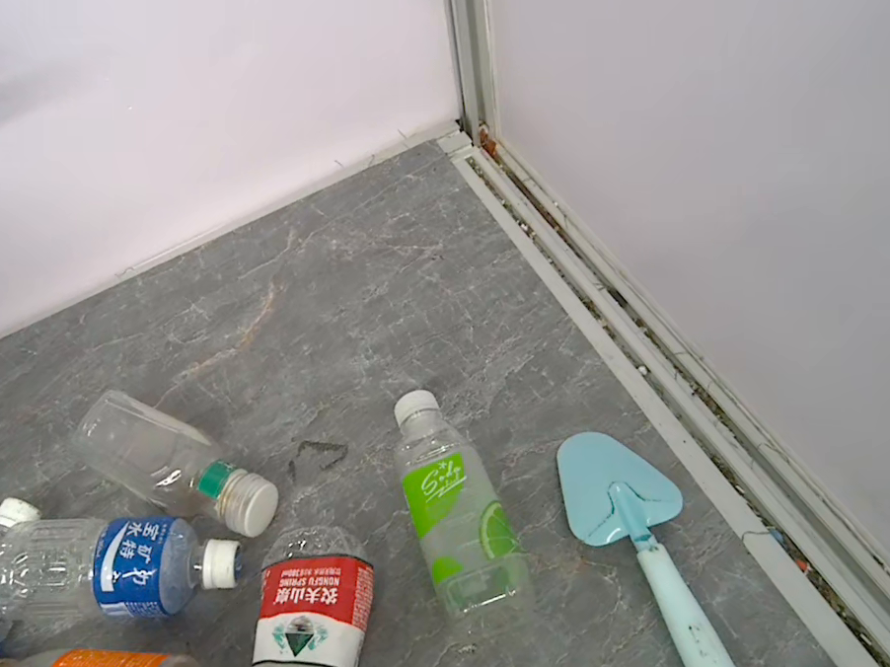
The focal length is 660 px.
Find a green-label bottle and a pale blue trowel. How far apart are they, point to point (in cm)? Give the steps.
Green-label bottle: at (453, 522), depth ≈ 40.9 cm
Pale blue trowel: at (650, 571), depth ≈ 39.7 cm
Offset across the image ≈ 11.9 cm
Depth offset = 40.9 - 39.7 = 1.2 cm
Total distance = sqrt(offset across the image^2 + depth offset^2) = sqrt(11.9^2 + 1.2^2) = 12.0 cm
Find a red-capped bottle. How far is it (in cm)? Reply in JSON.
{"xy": [305, 655], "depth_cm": 38.1}
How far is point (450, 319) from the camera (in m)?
0.575
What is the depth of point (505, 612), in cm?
42.7
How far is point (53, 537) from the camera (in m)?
0.458
